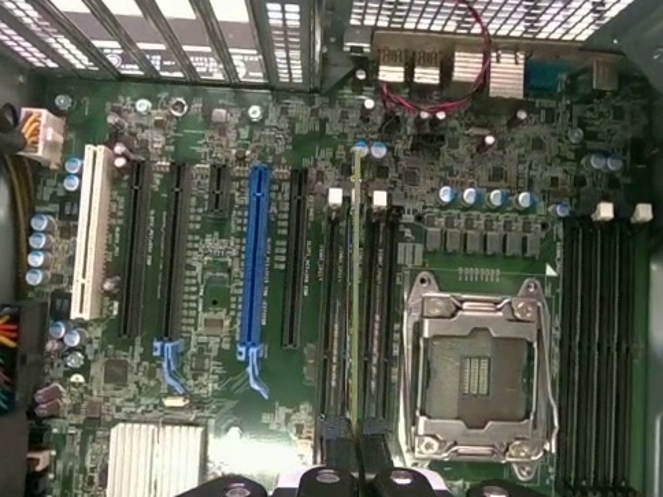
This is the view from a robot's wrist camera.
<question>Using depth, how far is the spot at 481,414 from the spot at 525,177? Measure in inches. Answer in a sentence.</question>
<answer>The vector from the spot at 481,414 to the spot at 525,177 has a length of 4.9 in.</answer>
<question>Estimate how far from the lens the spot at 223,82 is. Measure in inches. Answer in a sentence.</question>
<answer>Measured from the camera, the spot at 223,82 is 10.9 in away.</answer>
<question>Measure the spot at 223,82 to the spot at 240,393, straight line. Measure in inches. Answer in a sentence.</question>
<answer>The vector from the spot at 223,82 to the spot at 240,393 has a length of 6.3 in.</answer>
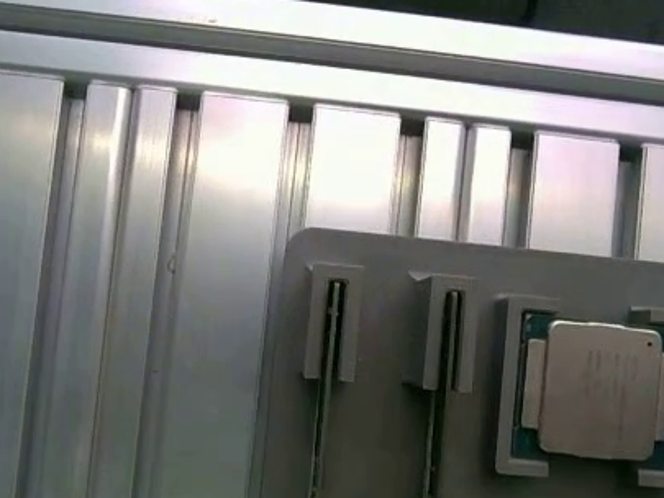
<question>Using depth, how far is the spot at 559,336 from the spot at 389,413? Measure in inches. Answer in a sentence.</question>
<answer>The vector from the spot at 559,336 to the spot at 389,413 has a length of 2.4 in.</answer>
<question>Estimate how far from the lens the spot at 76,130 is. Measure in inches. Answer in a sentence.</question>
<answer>Measured from the camera, the spot at 76,130 is 8.9 in away.</answer>
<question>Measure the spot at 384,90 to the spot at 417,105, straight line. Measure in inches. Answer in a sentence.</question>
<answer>The vector from the spot at 384,90 to the spot at 417,105 has a length of 0.5 in.</answer>
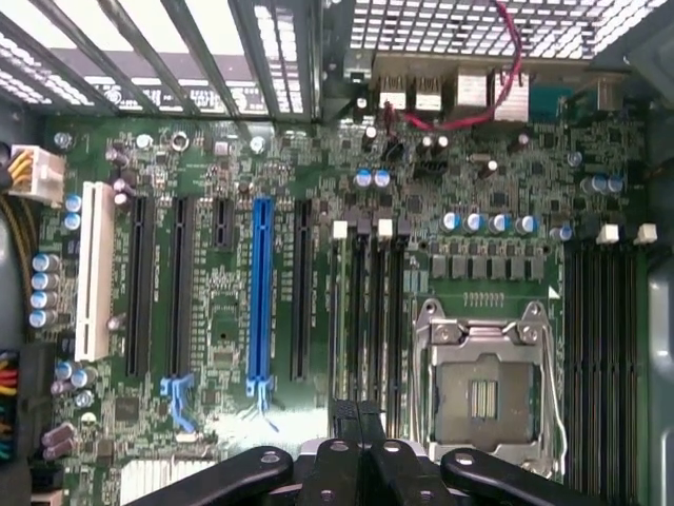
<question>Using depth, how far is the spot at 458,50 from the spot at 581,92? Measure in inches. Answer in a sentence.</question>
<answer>The vector from the spot at 458,50 to the spot at 581,92 has a length of 3.2 in.</answer>
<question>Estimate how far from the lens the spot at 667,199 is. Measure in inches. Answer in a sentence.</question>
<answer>Measured from the camera, the spot at 667,199 is 8.5 in away.</answer>
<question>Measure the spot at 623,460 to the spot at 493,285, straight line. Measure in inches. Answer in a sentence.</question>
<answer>The vector from the spot at 623,460 to the spot at 493,285 has a length of 4.5 in.</answer>
